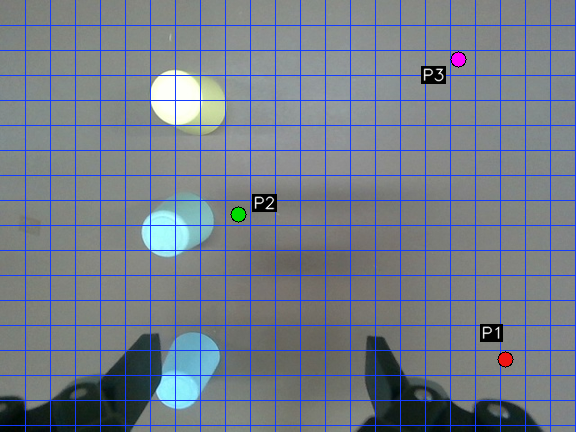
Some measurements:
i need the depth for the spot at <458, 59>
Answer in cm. Somewhere near 43.0 cm.
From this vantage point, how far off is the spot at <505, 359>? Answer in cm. 51.8 cm, roughly.
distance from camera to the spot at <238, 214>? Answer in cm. The camera is 48.1 cm from the spot at <238, 214>.
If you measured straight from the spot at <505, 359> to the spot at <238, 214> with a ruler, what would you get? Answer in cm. 45.2 cm or so.
